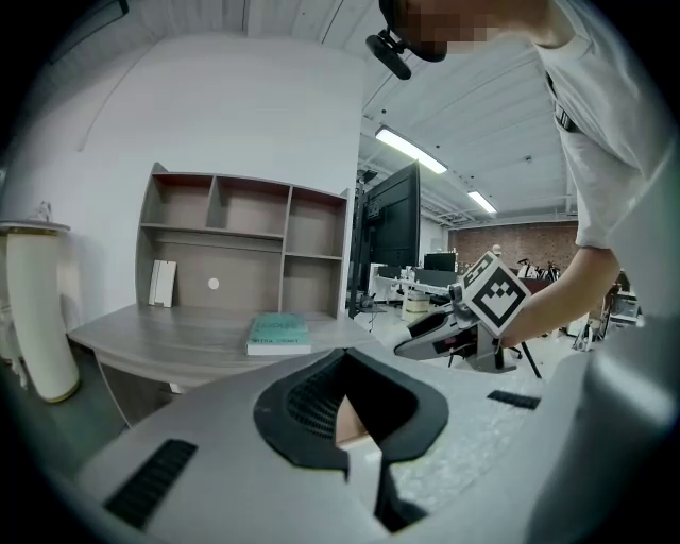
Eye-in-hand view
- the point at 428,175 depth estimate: 2.740 m
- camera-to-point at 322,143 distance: 0.747 m
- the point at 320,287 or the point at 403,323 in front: the point at 320,287
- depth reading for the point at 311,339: 0.491 m
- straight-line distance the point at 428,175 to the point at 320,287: 3.347 m
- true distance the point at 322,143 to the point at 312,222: 0.461 m
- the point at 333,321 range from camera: 0.681 m
